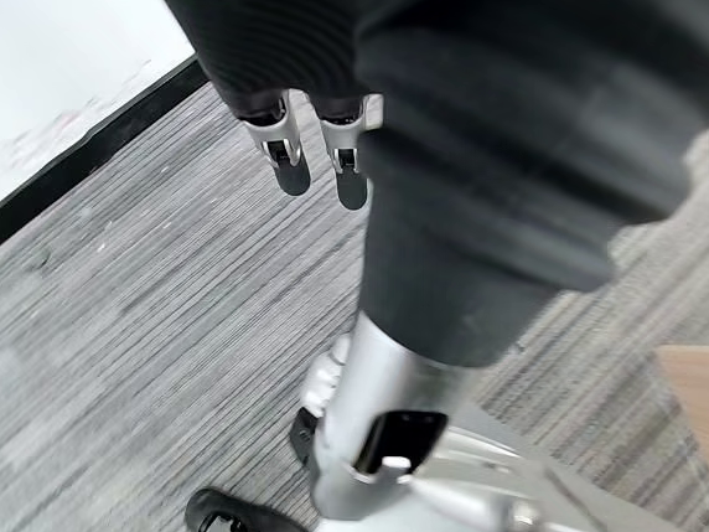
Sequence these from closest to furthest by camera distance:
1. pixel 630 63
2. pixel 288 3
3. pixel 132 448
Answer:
1. pixel 630 63
2. pixel 288 3
3. pixel 132 448

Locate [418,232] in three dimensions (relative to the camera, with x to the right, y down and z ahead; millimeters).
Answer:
(11, -6, 66)

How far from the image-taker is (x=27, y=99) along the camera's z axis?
50.0cm

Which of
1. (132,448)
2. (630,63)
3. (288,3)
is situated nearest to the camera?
(630,63)

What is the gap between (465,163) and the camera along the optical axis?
5.9 centimetres

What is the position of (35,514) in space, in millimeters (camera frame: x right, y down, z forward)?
(-425, 332, 520)

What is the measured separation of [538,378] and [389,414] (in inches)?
22.68

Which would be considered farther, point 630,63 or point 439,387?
point 439,387

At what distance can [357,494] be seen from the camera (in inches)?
4.36

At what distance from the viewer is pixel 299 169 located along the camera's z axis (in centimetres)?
17.3

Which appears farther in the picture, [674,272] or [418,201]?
[674,272]

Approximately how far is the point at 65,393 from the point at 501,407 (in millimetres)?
620

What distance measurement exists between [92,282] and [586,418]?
0.756 m

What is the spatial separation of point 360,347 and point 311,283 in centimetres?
51.3

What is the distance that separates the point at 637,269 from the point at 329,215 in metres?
0.504

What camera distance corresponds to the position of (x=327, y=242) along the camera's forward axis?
0.608m

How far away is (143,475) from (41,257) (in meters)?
0.340

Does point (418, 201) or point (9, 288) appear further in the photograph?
point (9, 288)

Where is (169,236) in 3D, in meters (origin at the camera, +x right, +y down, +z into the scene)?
(-0.271, -0.042, 0.601)

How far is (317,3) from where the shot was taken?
72mm

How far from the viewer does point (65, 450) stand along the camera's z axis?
53.8 cm

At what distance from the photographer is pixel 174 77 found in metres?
0.613

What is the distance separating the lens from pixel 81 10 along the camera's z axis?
47.0 cm
